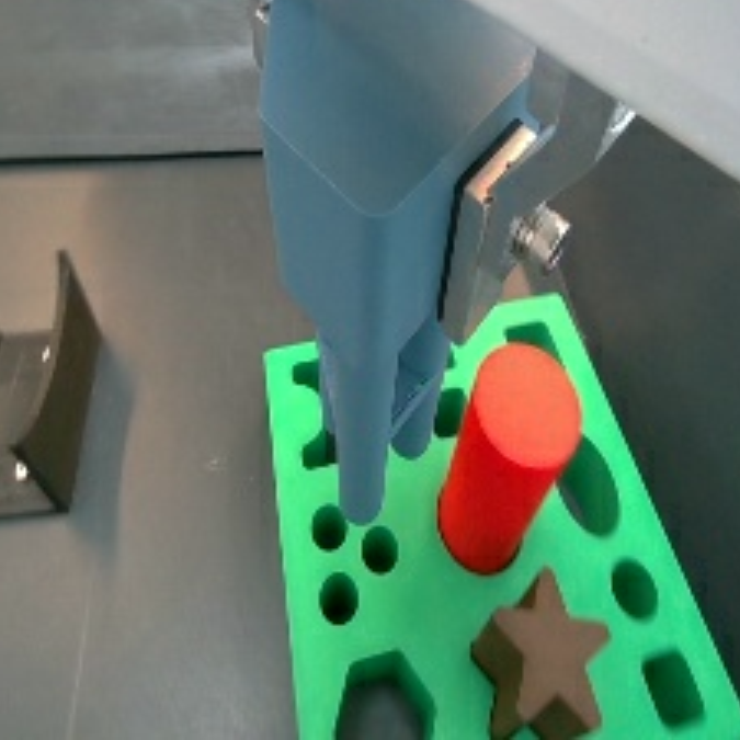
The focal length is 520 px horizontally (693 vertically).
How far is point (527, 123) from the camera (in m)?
0.127
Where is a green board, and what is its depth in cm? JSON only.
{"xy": [386, 596], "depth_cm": 28.9}
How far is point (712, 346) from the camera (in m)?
0.324
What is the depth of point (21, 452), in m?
0.303
